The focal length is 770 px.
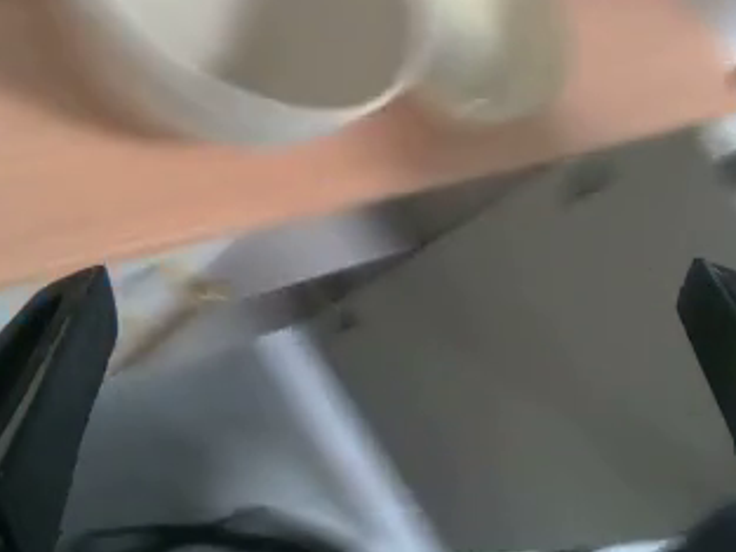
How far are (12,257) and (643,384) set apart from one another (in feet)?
2.047

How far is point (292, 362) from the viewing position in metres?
1.190

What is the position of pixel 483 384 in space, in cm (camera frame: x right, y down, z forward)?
(13.3, 12.6, 88.4)

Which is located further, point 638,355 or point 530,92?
point 638,355

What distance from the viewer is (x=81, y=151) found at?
0.893 feet

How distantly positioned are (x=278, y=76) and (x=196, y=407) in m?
0.824

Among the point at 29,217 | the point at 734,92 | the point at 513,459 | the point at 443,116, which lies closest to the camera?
the point at 29,217

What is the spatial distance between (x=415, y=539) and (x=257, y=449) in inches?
12.32

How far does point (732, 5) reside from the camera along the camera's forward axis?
579mm

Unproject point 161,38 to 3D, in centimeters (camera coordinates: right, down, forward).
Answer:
(-8.4, -9.6, 31.3)

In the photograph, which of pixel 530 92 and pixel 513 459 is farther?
pixel 513 459

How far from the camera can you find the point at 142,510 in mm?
990

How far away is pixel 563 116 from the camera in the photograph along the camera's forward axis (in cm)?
44.7

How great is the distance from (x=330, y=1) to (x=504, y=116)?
117 millimetres

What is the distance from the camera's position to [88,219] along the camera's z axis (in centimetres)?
26.3

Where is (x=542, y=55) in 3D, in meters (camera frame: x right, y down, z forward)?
(0.101, -0.128, 0.456)

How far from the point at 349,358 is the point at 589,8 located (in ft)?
2.116

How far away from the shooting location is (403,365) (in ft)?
3.208

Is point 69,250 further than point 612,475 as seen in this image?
No

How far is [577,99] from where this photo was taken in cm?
46.1

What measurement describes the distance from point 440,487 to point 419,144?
0.761 meters

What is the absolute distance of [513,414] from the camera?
0.869 meters

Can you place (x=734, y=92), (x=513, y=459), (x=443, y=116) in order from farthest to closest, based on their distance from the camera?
(x=513, y=459), (x=734, y=92), (x=443, y=116)
